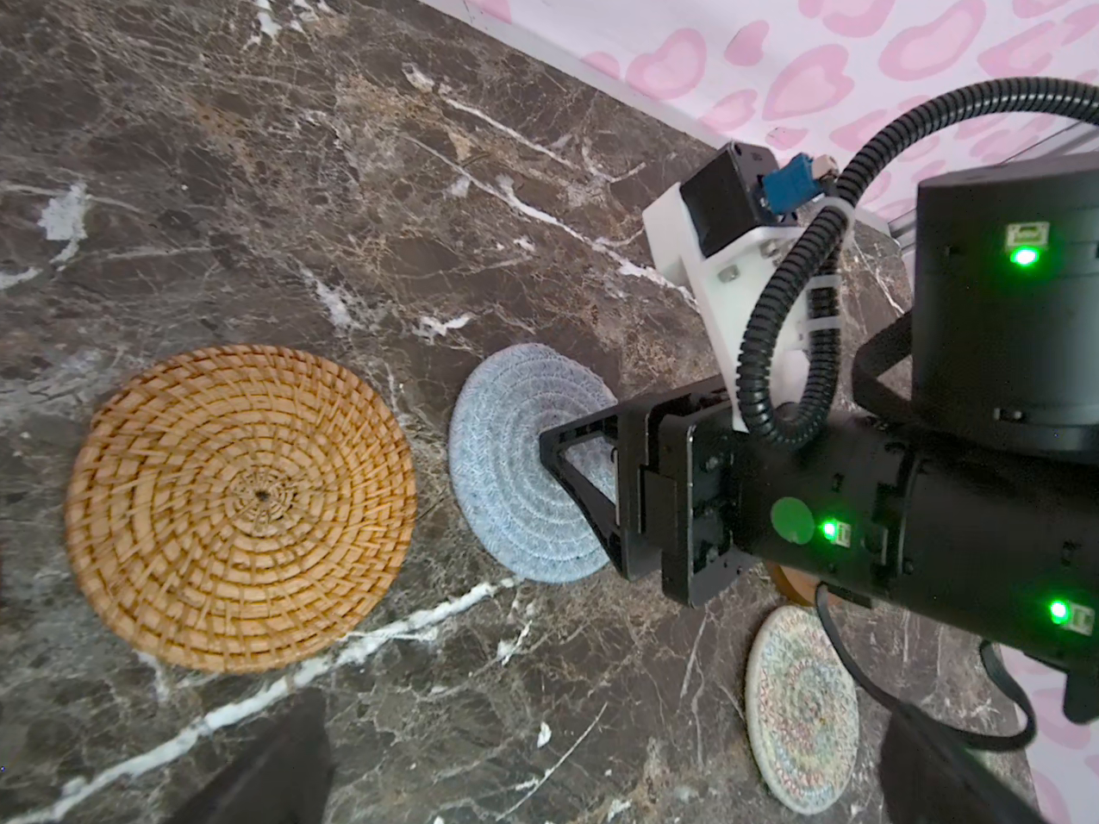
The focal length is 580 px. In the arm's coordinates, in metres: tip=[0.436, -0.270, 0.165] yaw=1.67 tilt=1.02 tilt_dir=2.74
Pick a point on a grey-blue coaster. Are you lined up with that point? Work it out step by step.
Grey-blue coaster: at (527, 390)
Where the gripper would land if it went straight down: (326, 693)
Error right in the image ≈ 0.069 m
Error up in the image ≈ 0.123 m
Image right, in the arm's axes = (cos(yaw), sin(yaw)) = (cos(1.67), sin(1.67)) = (-0.099, 0.995)
Image up, in the arm's axes = (-sin(yaw), cos(yaw)) = (-0.995, -0.099)
Move = error right × image right + error up × image up = 0.069 × (-0.099, 0.995) + 0.123 × (-0.995, -0.099) = (-0.129, 0.056) m
Goal = tip + move = (0.436, -0.270) + (-0.129, 0.056) = (0.307, -0.214) m
Length of the move = √((-0.129)² + 0.056²) = 0.141 m
Lined up (within 0.02 m)? 0.141 ≥ 0.02, so no
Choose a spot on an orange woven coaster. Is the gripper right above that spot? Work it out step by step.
Orange woven coaster: at (239, 508)
Where the gripper would land if it went straight down: (326, 693)
Error right in the image ≈ -0.039 m
Error up in the image ≈ 0.056 m
Image right, in the arm's axes = (cos(yaw), sin(yaw)) = (cos(1.67), sin(1.67)) = (-0.099, 0.995)
Image up, in the arm's axes = (-sin(yaw), cos(yaw)) = (-0.995, -0.099)
Move = error right × image right + error up × image up = -0.039 × (-0.099, 0.995) + 0.056 × (-0.995, -0.099) = (-0.052, -0.044) m
Goal = tip + move = (0.436, -0.270) + (-0.052, -0.044) = (0.384, -0.314) m
Length of the move = √((-0.052)² + (-0.044)²) = 0.068 m
Lined up (within 0.02 m)? 0.068 ≥ 0.02, so no
